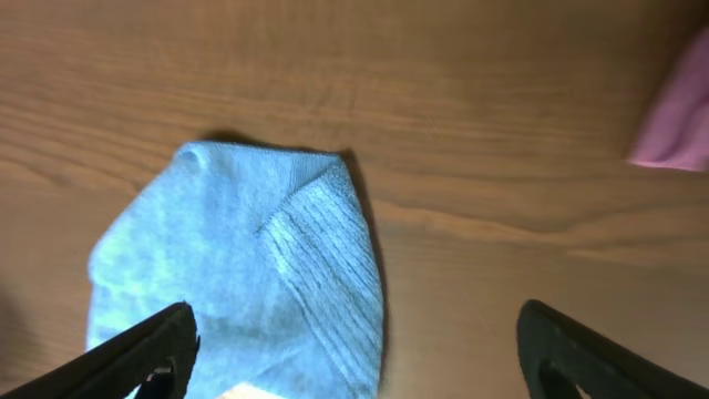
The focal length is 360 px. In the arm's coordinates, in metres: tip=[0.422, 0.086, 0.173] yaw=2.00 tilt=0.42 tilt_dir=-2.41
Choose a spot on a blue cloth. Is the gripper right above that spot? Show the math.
Blue cloth: at (237, 239)
Spot straight below the gripper: (384, 237)
Offset right in the picture: about -0.118 m
Offset up in the picture: about -0.005 m
Picture right, in the arm's axes = (cos(yaw), sin(yaw)) = (cos(2.00), sin(2.00)) = (-0.416, 0.909)
Picture up, in the arm's axes = (-sin(yaw), cos(yaw)) = (-0.909, -0.416)
Move = offset right * picture right + offset up * picture up = -0.118 * (-0.416, 0.909) + (-0.005) * (-0.909, -0.416) = (0.054, -0.105) m
Target = tip + move = (0.422, 0.086) + (0.054, -0.105) = (0.476, -0.019) m
Length of the move = sqrt(0.054^2 + (-0.105)^2) = 0.118 m
Lined up (within 0.02 m)? 0.118 >= 0.02, so no
